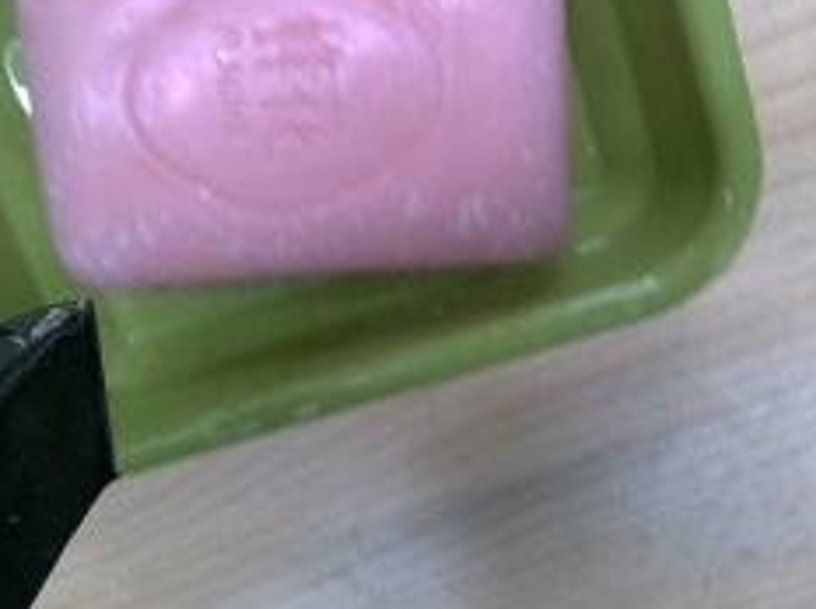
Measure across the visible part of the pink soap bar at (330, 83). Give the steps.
Actual span ≈ 7.5 cm
Endpoints: (31, 104), (566, 67)
Span in pixels = √((566 - 31)² + (104 - 67)²) = 536 px
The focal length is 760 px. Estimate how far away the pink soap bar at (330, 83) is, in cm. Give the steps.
Depth = focal length × actual span / span in pixels = 760 × 7.5 / 536 = 10.6 cm
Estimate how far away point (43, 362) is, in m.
0.076
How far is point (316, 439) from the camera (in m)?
0.160
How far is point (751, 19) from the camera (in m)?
0.137
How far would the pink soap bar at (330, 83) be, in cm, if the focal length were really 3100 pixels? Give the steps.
Depth = focal length × actual span / span in pixels = 3100 × 7.5 / 536 = 43.4 cm
